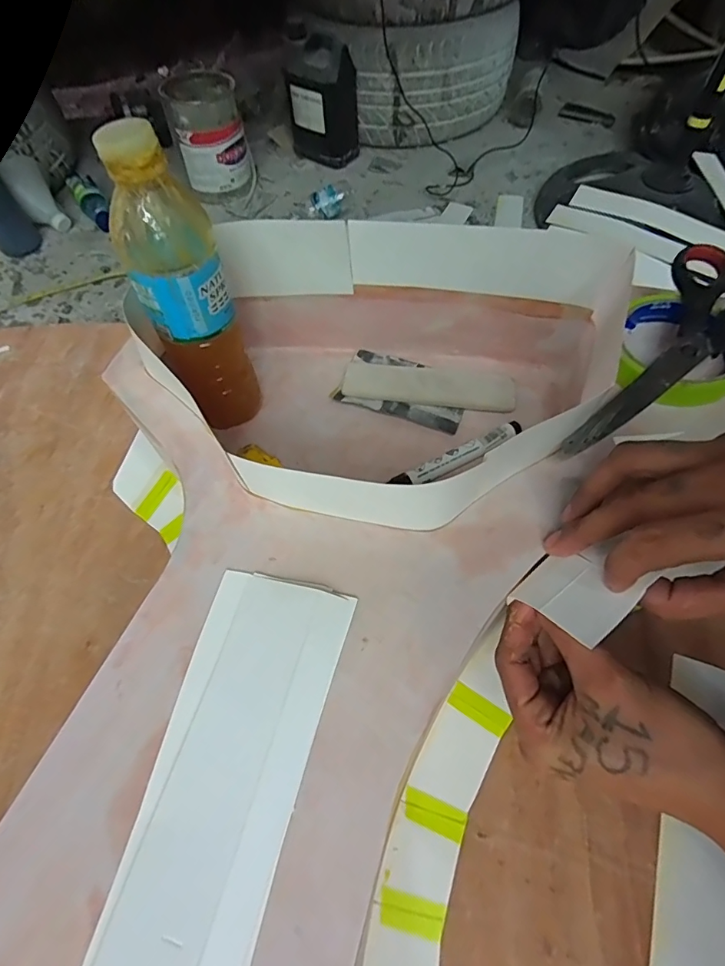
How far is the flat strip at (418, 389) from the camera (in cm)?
41.7
